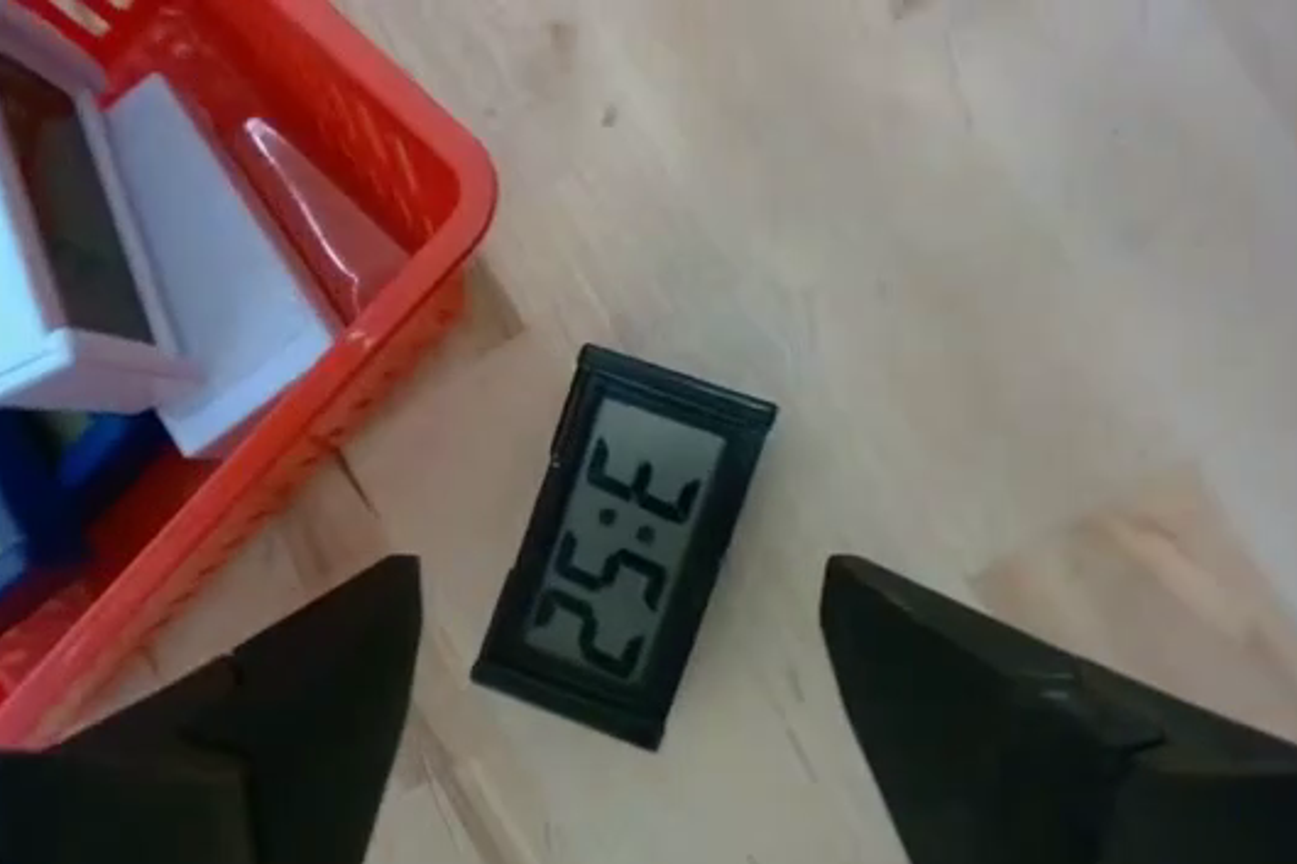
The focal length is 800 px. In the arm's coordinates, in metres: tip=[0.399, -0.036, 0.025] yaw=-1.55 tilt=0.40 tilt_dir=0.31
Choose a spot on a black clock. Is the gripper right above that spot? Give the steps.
Black clock: at (657, 444)
Spot straight below the gripper: (636, 564)
Error right in the picture ≈ 0.003 m
Error up in the picture ≈ 0.021 m
Picture right, in the arm's axes = (cos(yaw), sin(yaw)) = (cos(-1.55), sin(-1.55)) = (0.021, -1.000)
Picture up, in the arm's axes = (-sin(yaw), cos(yaw)) = (1.000, 0.021)
Move = error right × picture right + error up × picture up = 0.003 × (0.021, -1.000) + 0.021 × (1.000, 0.021) = (0.021, -0.003) m
New position = tip + move = (0.399, -0.036) + (0.021, -0.003) = (0.420, -0.039) m
Length of the move = √(0.021² + (-0.003)²) = 0.021 m
Lined up (within 0.02 m)? 0.021 ≥ 0.02, so no
